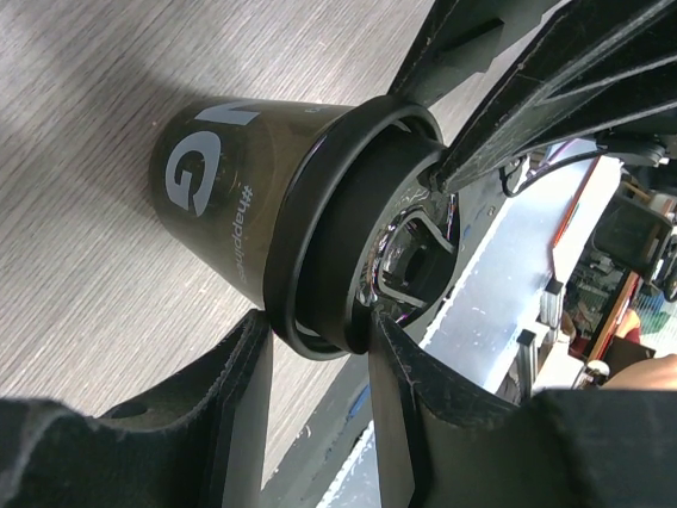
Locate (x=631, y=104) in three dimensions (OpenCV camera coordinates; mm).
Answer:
(87, -44, 140)

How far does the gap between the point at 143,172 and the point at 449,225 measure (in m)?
0.12

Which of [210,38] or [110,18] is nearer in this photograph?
[110,18]

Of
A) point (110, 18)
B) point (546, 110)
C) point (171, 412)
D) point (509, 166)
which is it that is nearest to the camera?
point (171, 412)

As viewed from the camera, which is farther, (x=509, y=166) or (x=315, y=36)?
(x=509, y=166)

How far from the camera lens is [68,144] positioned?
160 mm

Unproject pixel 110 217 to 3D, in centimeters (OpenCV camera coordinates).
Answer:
(-9.0, -1.4, 18.1)

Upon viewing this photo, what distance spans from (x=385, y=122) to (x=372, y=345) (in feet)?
0.20

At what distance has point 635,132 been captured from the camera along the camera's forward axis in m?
0.42

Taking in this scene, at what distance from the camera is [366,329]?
14.4 centimetres

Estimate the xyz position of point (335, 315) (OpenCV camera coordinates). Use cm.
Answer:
(-0.1, 1.7, 12.7)

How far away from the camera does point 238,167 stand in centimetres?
13.9

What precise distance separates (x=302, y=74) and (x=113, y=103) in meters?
0.10

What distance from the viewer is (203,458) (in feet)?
0.20

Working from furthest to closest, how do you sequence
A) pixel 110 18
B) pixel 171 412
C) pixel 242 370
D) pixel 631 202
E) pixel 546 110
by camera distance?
pixel 631 202
pixel 110 18
pixel 546 110
pixel 242 370
pixel 171 412

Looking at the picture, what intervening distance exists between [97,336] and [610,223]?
293.6 cm

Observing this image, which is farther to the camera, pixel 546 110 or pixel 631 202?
pixel 631 202

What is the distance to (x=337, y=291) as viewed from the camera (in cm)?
12.4

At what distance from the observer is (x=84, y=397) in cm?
20.0

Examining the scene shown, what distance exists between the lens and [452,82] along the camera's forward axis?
0.16 m

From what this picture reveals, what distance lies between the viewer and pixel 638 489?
3.0cm

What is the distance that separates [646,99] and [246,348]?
0.441 feet

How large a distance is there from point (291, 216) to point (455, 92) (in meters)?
0.29
